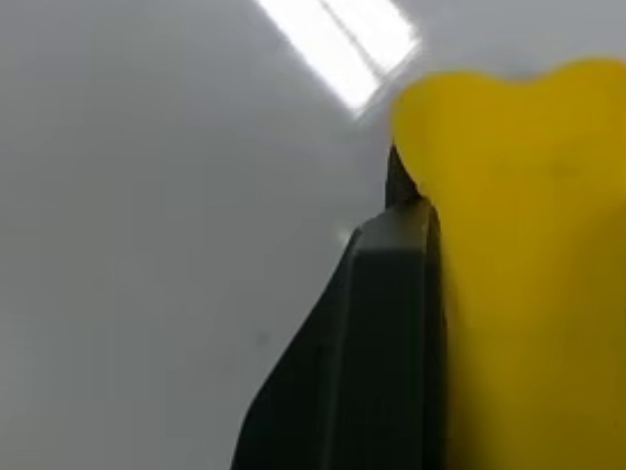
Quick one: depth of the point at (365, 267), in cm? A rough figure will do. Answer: 8 centimetres
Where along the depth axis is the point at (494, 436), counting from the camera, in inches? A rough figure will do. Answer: 3 inches
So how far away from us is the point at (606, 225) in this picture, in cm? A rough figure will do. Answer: 9 centimetres
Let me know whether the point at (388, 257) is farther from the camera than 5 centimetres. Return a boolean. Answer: true
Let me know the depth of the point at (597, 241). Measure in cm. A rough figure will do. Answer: 9 centimetres
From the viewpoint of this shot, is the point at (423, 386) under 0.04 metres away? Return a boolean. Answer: false
